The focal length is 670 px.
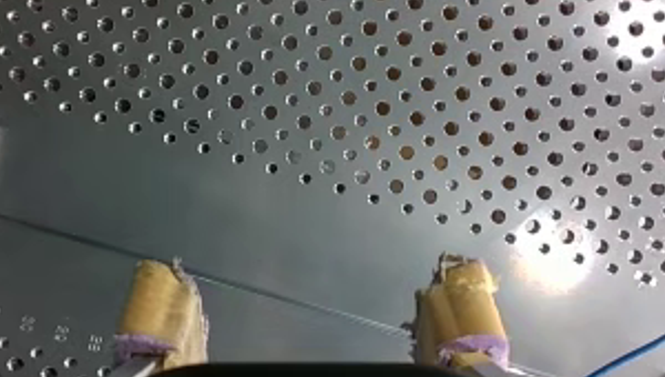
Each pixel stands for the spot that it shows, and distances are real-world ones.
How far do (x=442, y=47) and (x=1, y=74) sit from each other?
249 millimetres

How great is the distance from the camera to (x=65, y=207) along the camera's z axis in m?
0.377

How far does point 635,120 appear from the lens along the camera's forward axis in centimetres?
38.6

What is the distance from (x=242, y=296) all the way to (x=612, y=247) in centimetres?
21.5

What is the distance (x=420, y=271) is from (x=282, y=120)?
11.8 centimetres

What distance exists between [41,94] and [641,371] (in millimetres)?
380

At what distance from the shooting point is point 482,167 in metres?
0.385

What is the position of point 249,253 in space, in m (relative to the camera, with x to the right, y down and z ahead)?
(-0.048, 0.038, 0.383)

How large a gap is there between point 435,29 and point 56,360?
0.946ft

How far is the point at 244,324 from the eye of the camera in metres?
0.386

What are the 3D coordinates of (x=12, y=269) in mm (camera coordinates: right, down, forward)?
(-184, 47, 378)

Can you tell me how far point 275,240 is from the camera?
383 millimetres

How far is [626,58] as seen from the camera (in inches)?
15.11

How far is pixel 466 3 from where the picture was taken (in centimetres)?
37.6

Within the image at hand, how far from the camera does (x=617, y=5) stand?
38.0 centimetres

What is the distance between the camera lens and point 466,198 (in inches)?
15.20

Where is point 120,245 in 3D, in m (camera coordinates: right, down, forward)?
(-0.122, 0.033, 0.380)
